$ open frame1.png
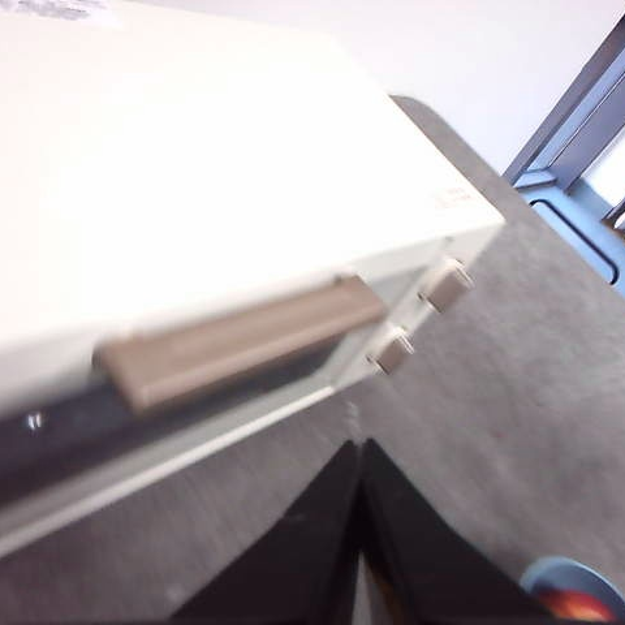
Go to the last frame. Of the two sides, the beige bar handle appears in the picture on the left.
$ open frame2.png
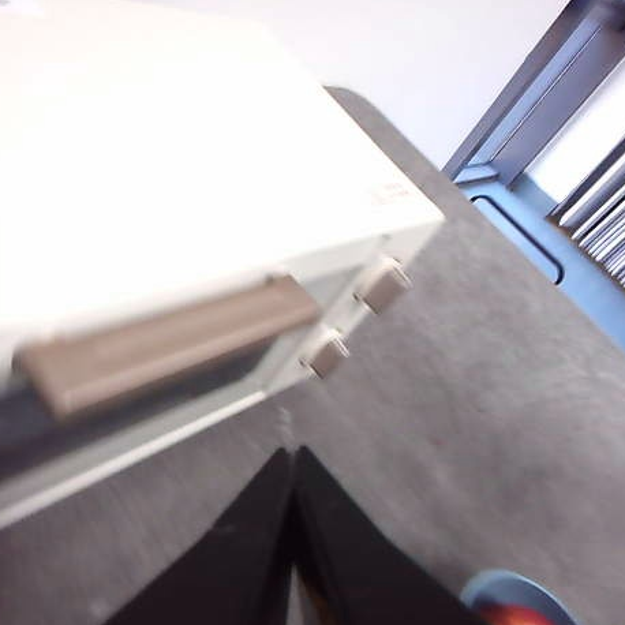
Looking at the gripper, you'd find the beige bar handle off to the left in this shot.
